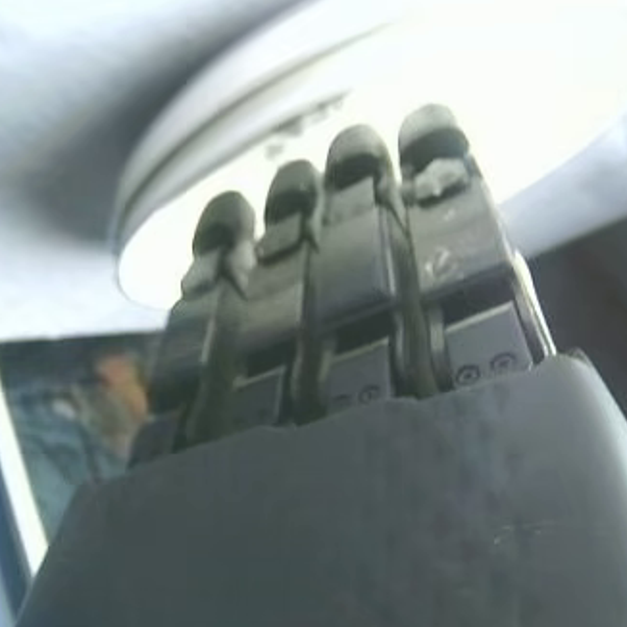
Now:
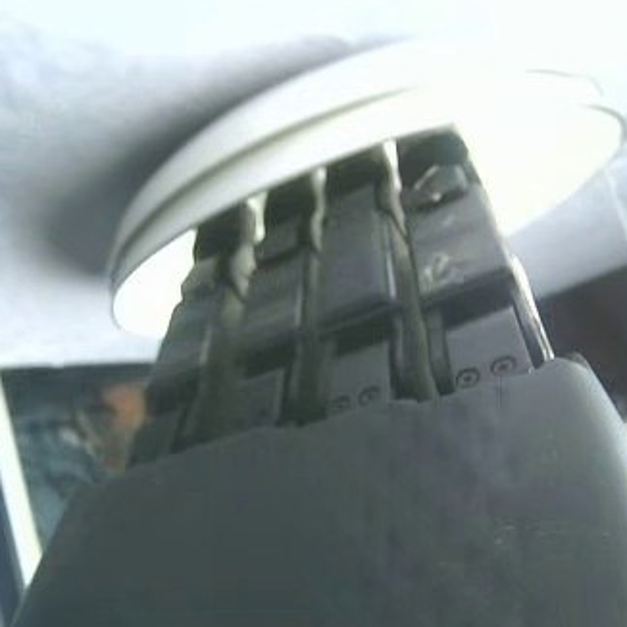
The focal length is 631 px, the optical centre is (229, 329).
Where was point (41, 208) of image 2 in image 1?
[33, 163]
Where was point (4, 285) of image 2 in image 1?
out of view
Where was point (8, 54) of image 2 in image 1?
out of view
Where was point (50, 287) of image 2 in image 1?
[45, 253]
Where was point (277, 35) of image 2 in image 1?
out of view
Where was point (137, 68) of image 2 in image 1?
out of view
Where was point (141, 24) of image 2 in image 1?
out of view
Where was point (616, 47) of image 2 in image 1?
out of view
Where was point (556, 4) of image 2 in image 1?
out of view
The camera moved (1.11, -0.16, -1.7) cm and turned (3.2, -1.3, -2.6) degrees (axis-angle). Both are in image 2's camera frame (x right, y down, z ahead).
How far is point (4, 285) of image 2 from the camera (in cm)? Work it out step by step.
Same point in image 1: out of view, so can't triangulate
Estimated depth ≈ 27.8 cm
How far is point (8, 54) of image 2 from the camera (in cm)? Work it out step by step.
Same point in image 1: out of view, so can't triangulate
Estimated depth ≈ 15.7 cm
